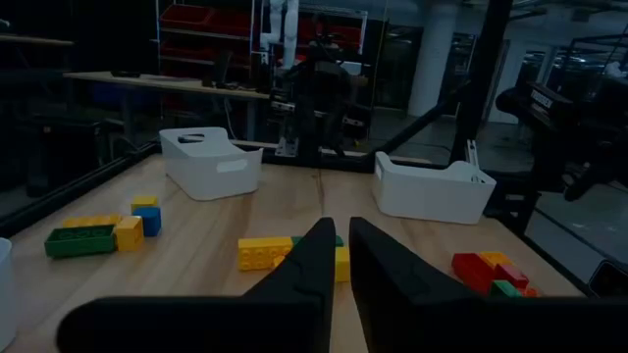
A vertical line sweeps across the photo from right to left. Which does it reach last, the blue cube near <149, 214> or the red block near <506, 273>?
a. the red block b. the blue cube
b
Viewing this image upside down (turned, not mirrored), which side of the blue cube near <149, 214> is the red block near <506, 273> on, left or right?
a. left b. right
a
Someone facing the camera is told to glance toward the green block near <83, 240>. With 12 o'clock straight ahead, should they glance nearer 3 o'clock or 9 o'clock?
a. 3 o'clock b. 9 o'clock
a
